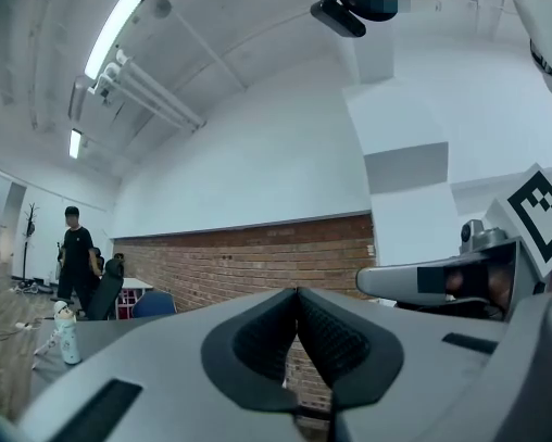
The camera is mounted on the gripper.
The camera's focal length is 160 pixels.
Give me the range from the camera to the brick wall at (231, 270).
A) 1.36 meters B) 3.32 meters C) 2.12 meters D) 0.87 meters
A
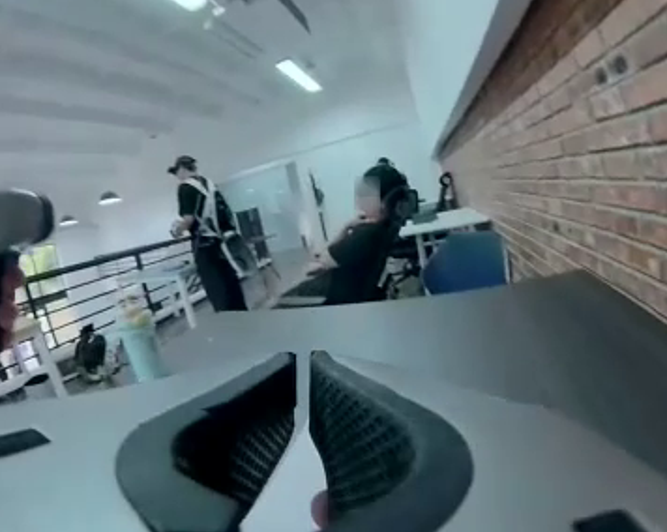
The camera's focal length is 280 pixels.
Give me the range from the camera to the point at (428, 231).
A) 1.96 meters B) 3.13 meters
A
